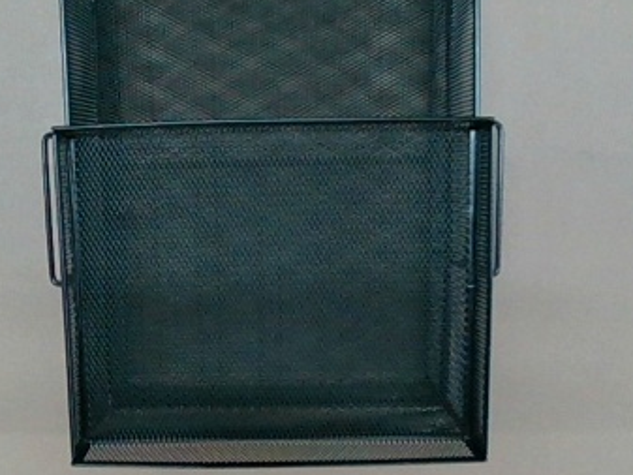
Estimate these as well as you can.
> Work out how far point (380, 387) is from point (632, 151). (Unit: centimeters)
~26.4 centimeters.
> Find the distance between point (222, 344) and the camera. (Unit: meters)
~0.566 meters.
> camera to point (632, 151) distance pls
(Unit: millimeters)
~579 millimeters.
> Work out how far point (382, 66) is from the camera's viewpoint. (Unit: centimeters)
~55.7 centimeters.
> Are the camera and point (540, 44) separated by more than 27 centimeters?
Yes.
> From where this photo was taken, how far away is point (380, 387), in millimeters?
~577 millimeters.
